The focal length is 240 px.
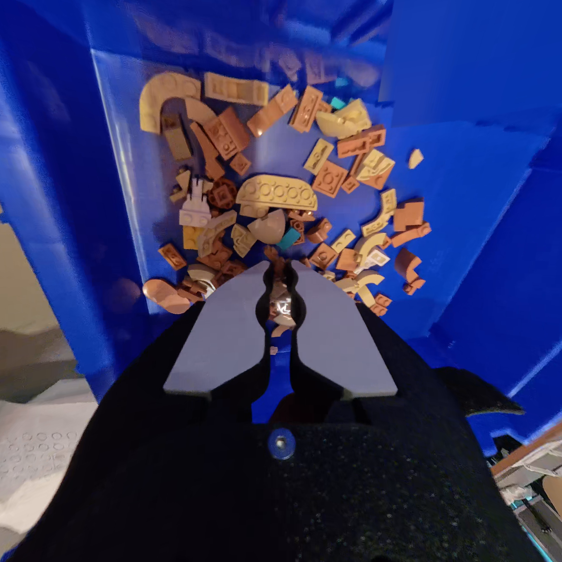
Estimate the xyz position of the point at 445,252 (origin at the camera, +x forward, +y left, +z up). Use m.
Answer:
(0.193, -0.134, 0.024)

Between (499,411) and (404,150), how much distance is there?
0.138m

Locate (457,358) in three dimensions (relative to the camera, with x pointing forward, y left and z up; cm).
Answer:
(22.3, -16.7, -7.3)

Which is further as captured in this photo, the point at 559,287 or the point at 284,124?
the point at 559,287

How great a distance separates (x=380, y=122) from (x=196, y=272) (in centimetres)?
13.6

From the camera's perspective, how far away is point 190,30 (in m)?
0.078

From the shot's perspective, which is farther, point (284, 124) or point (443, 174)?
point (443, 174)

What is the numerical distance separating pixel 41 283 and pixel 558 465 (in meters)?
1.942

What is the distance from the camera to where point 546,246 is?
16.2 centimetres

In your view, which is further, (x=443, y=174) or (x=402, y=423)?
(x=443, y=174)

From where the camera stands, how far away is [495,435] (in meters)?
0.181

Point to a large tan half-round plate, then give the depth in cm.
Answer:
[276,193], 13.4 cm

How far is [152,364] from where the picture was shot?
0.229 feet

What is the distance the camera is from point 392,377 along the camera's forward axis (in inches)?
2.66

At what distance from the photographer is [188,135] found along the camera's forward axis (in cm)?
11.4

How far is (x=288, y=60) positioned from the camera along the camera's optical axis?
0.282 feet

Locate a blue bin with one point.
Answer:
(486, 121)

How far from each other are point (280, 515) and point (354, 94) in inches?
5.95

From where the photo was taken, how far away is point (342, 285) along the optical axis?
17.7cm
